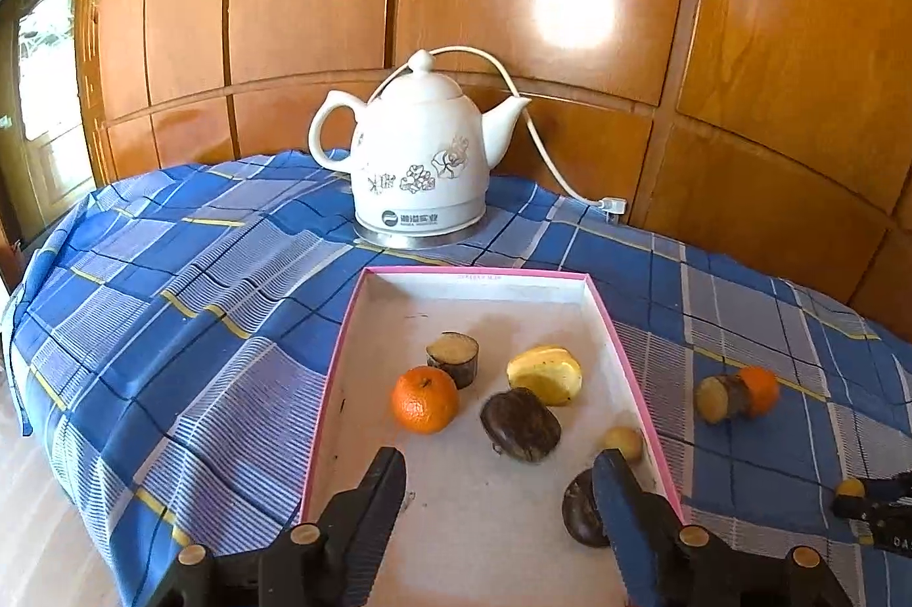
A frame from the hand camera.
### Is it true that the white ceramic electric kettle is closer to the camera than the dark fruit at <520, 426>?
no

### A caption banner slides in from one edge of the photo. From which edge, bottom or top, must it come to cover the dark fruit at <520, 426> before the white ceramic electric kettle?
bottom

